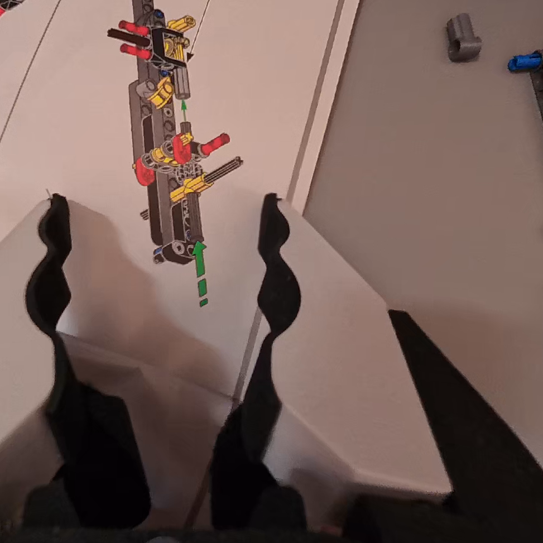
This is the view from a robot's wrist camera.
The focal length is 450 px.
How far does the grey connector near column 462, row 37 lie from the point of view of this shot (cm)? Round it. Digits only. 18
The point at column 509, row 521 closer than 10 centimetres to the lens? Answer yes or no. Yes
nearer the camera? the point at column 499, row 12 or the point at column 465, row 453 point at column 465, row 453
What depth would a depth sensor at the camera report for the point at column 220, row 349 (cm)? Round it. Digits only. 14
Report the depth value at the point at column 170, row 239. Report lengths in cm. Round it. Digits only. 15
